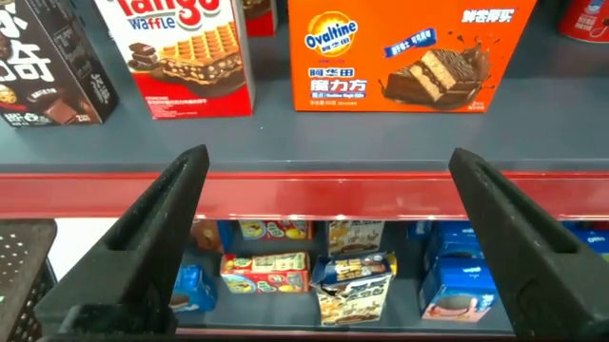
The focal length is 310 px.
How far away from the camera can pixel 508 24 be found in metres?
0.211

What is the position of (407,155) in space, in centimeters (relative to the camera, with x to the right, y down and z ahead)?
(7.6, -1.4, 23.2)

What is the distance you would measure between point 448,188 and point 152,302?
0.208m

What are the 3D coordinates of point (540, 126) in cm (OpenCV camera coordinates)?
(19.5, -3.9, 25.7)

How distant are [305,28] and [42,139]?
230 mm

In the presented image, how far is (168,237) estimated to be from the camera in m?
0.088

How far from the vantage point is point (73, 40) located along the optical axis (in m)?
0.233

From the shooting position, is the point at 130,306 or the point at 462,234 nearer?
the point at 130,306

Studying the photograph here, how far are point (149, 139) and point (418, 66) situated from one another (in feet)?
0.719

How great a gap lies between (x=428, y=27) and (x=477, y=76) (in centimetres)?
6.0

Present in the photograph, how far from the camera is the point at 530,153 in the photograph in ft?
0.769

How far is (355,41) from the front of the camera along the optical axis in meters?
0.222

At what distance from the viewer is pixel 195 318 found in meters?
0.489

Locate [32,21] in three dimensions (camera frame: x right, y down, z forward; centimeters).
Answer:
(-18.0, -10.0, 20.4)

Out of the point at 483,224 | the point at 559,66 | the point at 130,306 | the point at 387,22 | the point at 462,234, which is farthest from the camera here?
the point at 462,234

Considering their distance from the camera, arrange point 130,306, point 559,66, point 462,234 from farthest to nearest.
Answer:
point 462,234
point 559,66
point 130,306

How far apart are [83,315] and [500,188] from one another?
114 millimetres

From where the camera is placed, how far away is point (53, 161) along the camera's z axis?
234mm

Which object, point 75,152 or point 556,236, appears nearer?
point 556,236

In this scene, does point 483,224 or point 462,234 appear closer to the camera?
point 483,224

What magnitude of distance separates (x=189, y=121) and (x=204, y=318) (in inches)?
14.13

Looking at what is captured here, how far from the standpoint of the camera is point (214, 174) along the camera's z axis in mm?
233

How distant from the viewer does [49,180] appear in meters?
0.231
